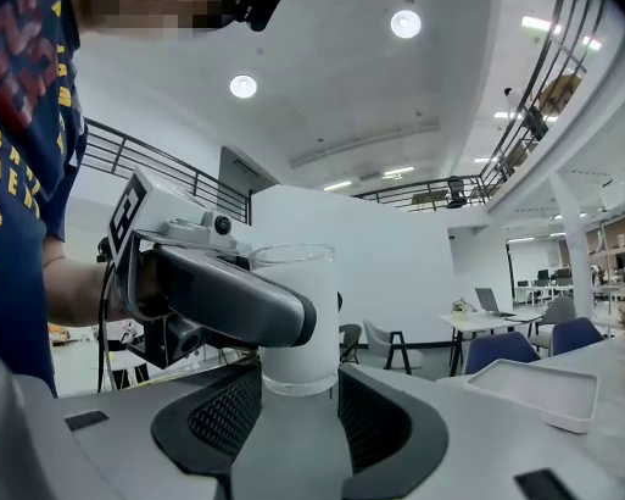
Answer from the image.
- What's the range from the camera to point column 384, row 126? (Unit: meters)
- 5.485 m
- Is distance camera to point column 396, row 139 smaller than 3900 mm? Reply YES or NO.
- NO
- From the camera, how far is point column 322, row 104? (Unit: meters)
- 4.727 m
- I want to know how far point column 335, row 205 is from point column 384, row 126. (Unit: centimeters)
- 422.1 cm
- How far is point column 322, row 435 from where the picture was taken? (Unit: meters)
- 1.035 m
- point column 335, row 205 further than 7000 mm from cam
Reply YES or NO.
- NO
